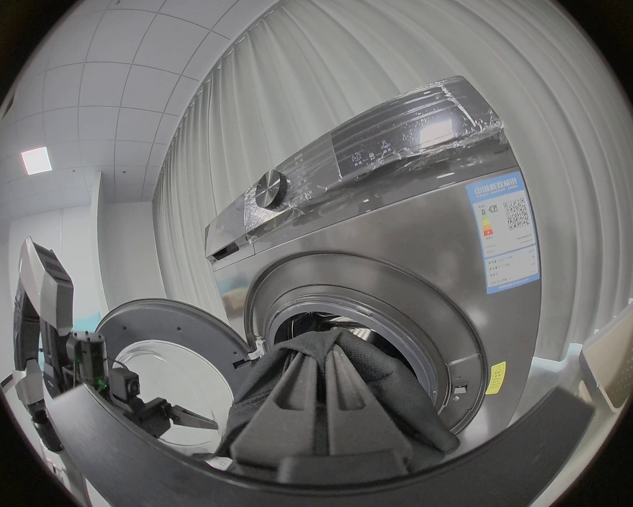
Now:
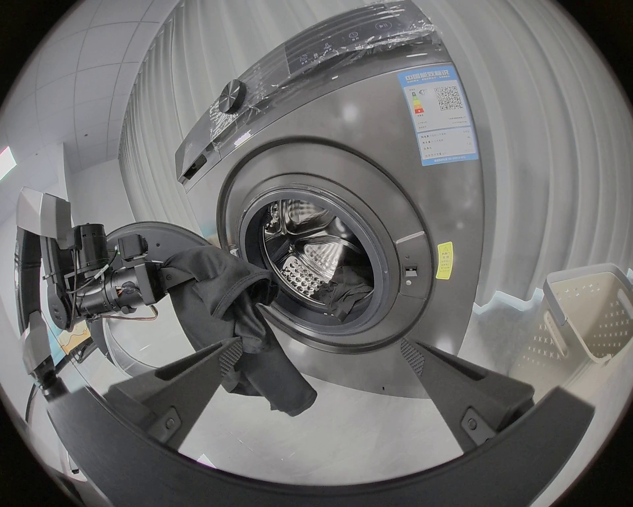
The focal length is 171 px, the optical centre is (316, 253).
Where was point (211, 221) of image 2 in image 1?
[238, 307]
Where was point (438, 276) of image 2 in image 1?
[488, 392]
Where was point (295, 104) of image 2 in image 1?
[344, 213]
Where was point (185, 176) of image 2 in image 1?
[214, 256]
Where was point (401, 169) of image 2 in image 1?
[463, 296]
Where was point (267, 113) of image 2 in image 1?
[312, 219]
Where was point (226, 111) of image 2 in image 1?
[265, 206]
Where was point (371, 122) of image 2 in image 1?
[434, 244]
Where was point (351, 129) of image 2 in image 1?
[411, 250]
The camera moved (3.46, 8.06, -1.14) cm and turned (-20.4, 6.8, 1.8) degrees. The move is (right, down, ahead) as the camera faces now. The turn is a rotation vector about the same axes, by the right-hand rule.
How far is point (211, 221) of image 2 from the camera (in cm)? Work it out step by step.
In image 1: (238, 307)
Lens distortion: too large to triangulate
Depth ~ 37.4 cm
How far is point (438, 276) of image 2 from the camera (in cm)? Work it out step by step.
In image 1: (488, 392)
Lens distortion: too large to triangulate
Depth ~ 20.3 cm
